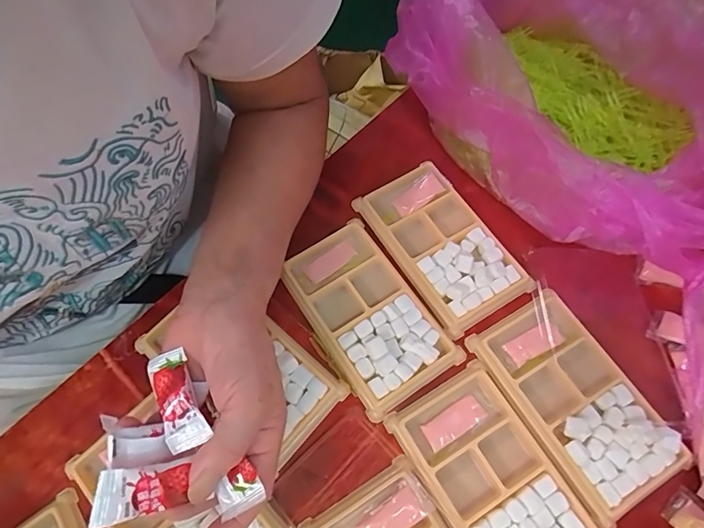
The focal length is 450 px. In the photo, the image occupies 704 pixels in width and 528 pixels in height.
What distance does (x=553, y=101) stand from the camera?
384mm

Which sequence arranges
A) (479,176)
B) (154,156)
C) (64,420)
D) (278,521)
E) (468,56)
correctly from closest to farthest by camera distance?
(154,156)
(278,521)
(64,420)
(468,56)
(479,176)

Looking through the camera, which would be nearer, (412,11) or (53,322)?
(53,322)

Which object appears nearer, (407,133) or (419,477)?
(419,477)

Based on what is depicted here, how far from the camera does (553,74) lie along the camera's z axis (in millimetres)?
383

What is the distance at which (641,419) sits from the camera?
292mm

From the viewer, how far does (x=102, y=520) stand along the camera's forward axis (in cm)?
21.8

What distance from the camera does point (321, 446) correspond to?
11.79 inches

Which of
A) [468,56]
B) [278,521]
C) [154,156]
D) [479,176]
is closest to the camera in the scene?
[154,156]

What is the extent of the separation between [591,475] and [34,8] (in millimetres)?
367

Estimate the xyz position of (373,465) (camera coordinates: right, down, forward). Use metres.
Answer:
(0.014, 0.131, 0.295)

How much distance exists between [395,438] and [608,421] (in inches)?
5.49

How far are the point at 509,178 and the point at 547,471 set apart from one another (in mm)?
210

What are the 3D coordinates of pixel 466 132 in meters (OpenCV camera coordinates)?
(0.090, -0.103, 0.357)

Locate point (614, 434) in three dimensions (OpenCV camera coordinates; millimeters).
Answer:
(169, 109, 291)

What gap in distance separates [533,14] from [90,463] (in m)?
0.48

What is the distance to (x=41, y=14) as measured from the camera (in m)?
0.17

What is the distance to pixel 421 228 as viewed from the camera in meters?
0.37

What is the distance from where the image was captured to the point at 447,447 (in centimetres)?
29.3

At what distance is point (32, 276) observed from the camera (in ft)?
0.79

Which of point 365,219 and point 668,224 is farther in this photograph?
point 365,219

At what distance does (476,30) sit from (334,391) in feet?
0.96

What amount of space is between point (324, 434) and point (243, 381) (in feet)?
0.28
